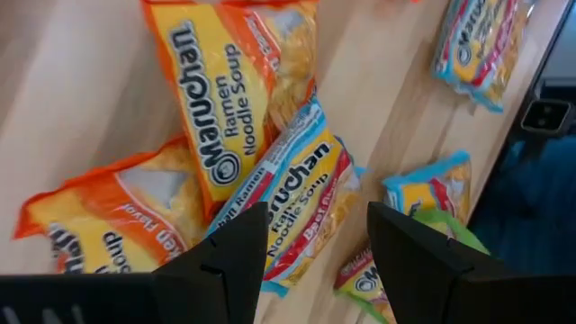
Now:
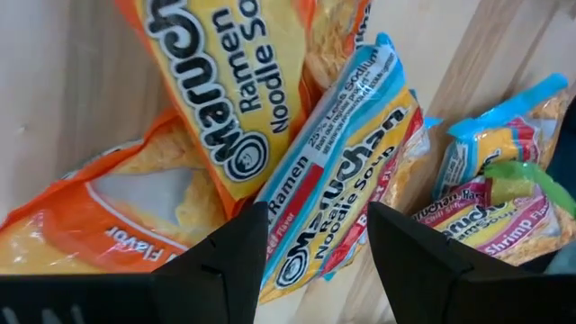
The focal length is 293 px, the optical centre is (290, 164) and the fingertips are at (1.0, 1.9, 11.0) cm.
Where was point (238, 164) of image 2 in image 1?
[219, 172]
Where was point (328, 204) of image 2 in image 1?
[278, 208]
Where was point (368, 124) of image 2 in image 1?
[304, 150]
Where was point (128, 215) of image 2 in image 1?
[138, 197]
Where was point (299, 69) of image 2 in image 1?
[263, 114]
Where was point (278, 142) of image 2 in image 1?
[247, 162]
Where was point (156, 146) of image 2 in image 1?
[165, 155]
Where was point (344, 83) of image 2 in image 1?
[291, 125]
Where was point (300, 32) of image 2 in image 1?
[265, 93]
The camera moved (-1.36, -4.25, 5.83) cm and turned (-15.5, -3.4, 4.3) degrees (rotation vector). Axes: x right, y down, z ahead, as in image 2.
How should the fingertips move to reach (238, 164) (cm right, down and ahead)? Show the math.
In image 1: (219, 172)
Lens distortion: small
Corrected for the turn = (219, 172) rotated by (15.5, 3.4, -4.3) degrees = (233, 97)
Shift in y = 97 - 164 = -67 px
Pixels from centre = 97 - 164 = -67 px
Depth = (focal length * move down - pixels from centre * move ahead) / shift = (293 * (-4.25) - (-67) * 5.83) / (-67) = (-1245.25 - (-390.61)) / (-67) = -854.64 / (-67) = 12.8 cm
Right of the camera = (x - centre x) * depth / focal length = (238 - 290) * 12.8 / 293 = -2.3 cm
Down from the camera = (y - centre y) * depth / focal length = (164 - 164) * 12.8 / 293 = 0.0 cm
Offset = (right, down, depth) - fingertips = (-2.3, 0.0, 12.8) - (1.0, 1.9, 11.0) = (-3.3, -1.9, 1.8) cm
Between the fingers? no
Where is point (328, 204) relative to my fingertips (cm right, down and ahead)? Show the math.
In image 1: (278, 208)
Lens distortion: small
Corrected for the turn = (278, 208) rotated by (15.5, 3.4, -4.3) degrees = (296, 128)
Shift in y = 128 - 204 = -76 px
Pixels from centre = 128 - 164 = -36 px
Depth = (focal length * move down - pixels from centre * move ahead) / shift = (293 * (-4.25) - (-36) * 5.83) / (-76) = (-1245.25 - (-209.88)) / (-76) = -1035.37 / (-76) = 13.6 cm
Right of the camera = (x - centre x) * depth / focal length = (328 - 290) * 13.6 / 293 = 1.8 cm
Down from the camera = (y - centre y) * depth / focal length = (204 - 164) * 13.6 / 293 = 1.9 cm
Offset = (right, down, depth) - fingertips = (1.8, 1.9, 13.6) - (1.0, 1.9, 11.0) = (0.8, 0.0, 2.6) cm
Between the fingers? no
